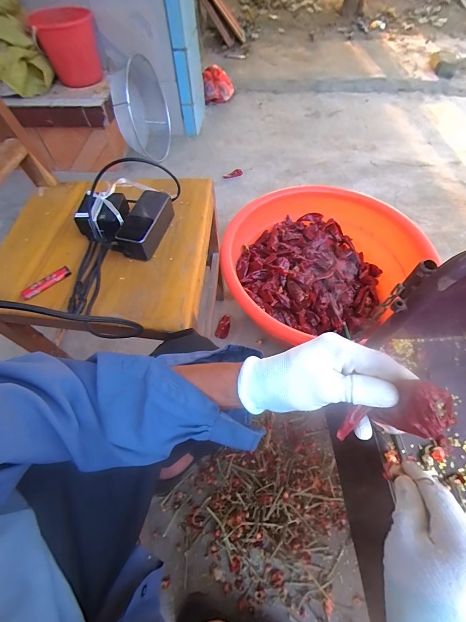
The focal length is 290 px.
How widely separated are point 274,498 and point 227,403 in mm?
514

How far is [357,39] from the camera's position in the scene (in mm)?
1934

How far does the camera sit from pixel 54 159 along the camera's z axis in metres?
1.341

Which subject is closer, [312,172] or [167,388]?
[167,388]

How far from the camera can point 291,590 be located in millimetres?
598

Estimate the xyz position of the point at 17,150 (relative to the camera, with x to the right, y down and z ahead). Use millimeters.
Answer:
(-413, -306, 548)

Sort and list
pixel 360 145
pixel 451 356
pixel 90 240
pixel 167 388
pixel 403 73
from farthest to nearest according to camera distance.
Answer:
pixel 403 73 > pixel 360 145 > pixel 90 240 > pixel 451 356 > pixel 167 388

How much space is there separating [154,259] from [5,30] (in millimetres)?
1223

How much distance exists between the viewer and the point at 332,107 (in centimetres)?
158.1

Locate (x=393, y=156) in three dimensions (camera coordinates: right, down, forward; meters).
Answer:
(0.780, -0.748, 1.390)

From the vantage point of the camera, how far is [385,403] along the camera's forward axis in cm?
23.8

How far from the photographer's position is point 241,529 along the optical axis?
2.095 feet

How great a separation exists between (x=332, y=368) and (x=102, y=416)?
237 millimetres

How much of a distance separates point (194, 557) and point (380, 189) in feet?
4.753

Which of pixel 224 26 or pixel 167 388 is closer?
pixel 167 388

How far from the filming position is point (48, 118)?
3.868ft

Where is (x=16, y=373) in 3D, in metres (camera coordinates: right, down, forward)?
(-0.216, 0.062, 0.285)

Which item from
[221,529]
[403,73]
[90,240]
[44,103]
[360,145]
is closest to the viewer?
[90,240]

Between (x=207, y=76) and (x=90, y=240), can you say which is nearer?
(x=90, y=240)

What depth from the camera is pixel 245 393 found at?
0.270 metres

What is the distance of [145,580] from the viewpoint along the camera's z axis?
0.373m

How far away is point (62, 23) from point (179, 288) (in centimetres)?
111.5

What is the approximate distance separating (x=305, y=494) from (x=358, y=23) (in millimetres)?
2849
